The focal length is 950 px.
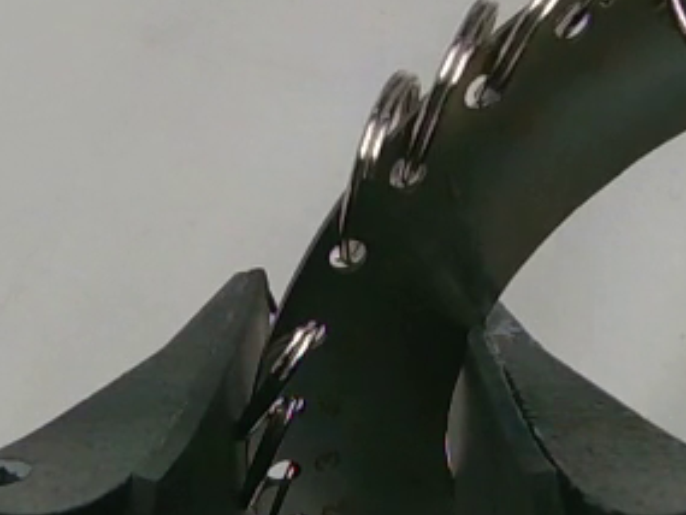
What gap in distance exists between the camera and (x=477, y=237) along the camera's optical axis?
0.379ft

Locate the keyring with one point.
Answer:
(554,97)

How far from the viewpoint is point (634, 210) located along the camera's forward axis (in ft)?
1.288

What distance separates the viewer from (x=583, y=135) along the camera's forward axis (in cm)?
11.3

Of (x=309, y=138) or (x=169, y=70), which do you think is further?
(x=169, y=70)

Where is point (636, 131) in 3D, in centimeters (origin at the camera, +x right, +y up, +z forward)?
(3.6, 1.6, 11.4)

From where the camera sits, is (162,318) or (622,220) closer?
(622,220)

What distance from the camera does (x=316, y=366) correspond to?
10.4 cm

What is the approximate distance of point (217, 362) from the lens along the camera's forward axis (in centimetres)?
10.2

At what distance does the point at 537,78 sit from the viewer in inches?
4.20

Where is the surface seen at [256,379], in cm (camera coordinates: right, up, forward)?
(-0.9, -1.3, 10.0)

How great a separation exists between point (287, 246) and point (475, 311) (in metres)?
0.332

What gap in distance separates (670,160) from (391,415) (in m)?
0.307

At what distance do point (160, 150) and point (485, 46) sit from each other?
1.348ft

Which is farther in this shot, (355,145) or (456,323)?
(355,145)

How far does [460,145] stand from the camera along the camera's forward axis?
0.108m

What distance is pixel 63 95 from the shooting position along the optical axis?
1.763ft

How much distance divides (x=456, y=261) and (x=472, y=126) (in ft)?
0.058
